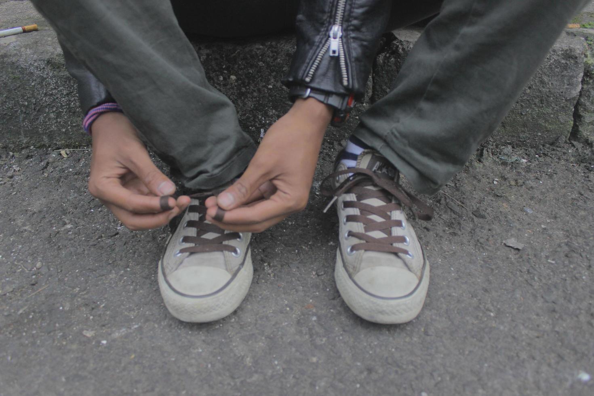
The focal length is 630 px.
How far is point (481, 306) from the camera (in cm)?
72.4
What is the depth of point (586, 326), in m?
0.690
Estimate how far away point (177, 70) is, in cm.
68.8
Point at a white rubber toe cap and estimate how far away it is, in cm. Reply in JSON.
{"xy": [386, 281], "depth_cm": 69.5}
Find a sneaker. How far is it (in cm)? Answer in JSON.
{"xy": [378, 242], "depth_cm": 73.6}
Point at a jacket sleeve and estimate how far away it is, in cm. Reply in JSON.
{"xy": [86, 83], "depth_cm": 75.4}
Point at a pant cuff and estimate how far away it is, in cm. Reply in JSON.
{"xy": [398, 162], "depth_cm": 73.5}
